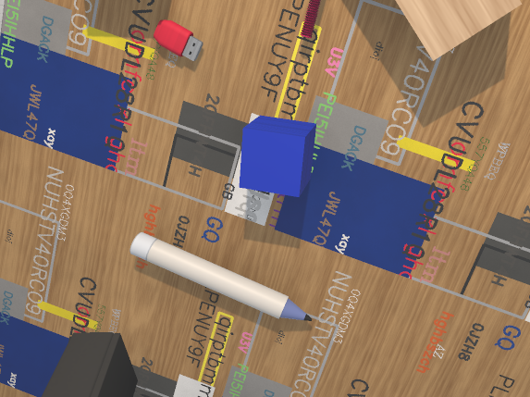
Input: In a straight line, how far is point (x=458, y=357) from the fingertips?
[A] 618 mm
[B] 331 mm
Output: B
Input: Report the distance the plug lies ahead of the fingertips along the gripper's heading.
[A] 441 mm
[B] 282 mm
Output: B
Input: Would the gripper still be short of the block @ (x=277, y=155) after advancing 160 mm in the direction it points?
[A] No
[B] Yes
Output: B
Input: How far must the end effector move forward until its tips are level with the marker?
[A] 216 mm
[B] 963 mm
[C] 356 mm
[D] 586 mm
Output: A
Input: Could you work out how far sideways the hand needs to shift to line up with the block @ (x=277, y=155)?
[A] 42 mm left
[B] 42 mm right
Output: A
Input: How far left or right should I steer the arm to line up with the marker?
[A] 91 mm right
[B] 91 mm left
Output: B
